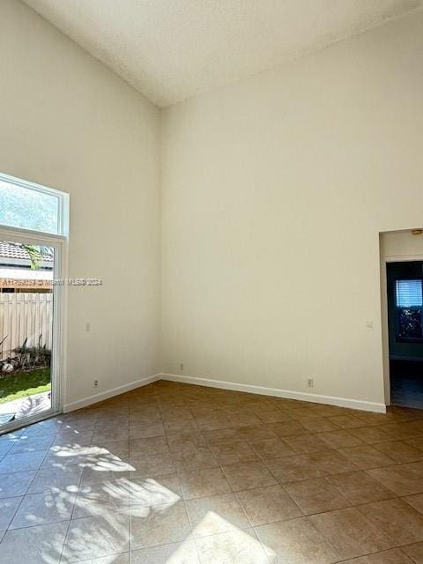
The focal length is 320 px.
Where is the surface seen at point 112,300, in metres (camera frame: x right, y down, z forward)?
(-1.52, 0.28, 4.89)

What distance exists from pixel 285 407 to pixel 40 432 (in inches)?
118

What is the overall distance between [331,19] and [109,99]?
3250mm

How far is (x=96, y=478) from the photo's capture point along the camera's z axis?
2674mm

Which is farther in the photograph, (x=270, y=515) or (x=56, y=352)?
(x=56, y=352)

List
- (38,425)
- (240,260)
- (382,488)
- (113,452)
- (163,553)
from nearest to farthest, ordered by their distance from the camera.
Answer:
(163,553) < (382,488) < (113,452) < (38,425) < (240,260)

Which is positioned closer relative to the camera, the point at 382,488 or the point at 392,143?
the point at 382,488

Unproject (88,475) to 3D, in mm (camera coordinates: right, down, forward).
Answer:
(-1041, 1638, 2709)

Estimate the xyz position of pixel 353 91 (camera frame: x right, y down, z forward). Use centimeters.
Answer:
(195, -262, 439)

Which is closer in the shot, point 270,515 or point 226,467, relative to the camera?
point 270,515

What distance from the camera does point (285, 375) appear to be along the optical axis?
15.5 feet

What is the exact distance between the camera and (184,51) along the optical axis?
15.0ft

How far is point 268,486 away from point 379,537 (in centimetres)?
81

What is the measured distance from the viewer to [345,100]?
14.6 ft

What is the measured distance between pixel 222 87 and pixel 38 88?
2884 millimetres

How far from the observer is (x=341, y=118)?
4.46 meters

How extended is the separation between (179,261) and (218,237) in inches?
33.9

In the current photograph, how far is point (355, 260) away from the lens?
4.30 m

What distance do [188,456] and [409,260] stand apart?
368cm

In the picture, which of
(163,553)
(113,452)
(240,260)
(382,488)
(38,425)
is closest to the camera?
(163,553)

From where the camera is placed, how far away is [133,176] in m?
5.31

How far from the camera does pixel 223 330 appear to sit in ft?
17.2

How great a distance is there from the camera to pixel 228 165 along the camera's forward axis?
5293 mm
